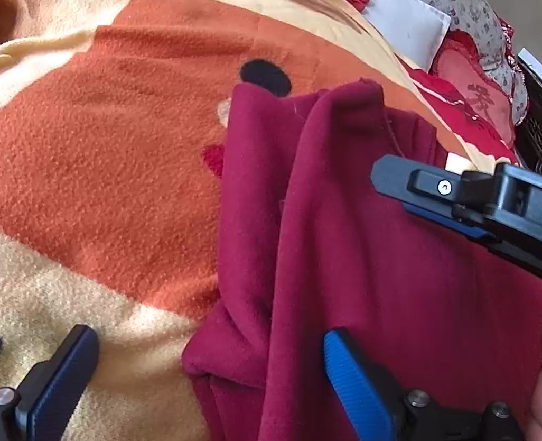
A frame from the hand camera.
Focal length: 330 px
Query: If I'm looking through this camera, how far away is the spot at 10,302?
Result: Around 8.3 centimetres.
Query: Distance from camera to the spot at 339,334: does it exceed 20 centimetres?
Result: no
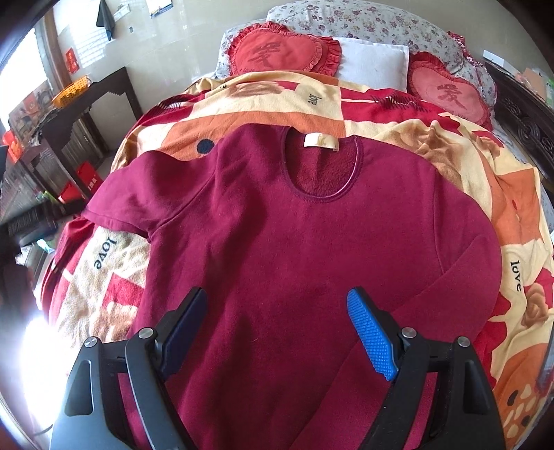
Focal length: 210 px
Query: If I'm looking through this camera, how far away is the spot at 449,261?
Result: Around 17.1 centimetres.
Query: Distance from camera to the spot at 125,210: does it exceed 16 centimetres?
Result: yes
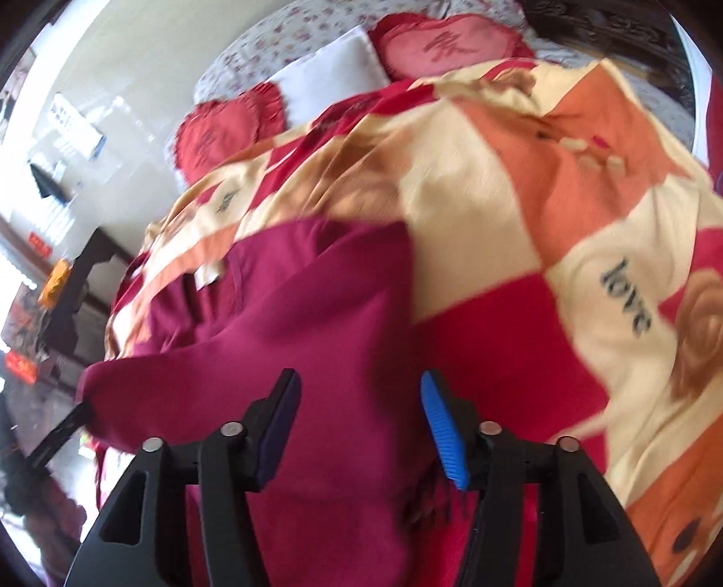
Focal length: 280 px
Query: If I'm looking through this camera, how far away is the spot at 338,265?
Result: Around 16.5 centimetres.
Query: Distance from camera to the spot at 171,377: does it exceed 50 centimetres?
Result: no
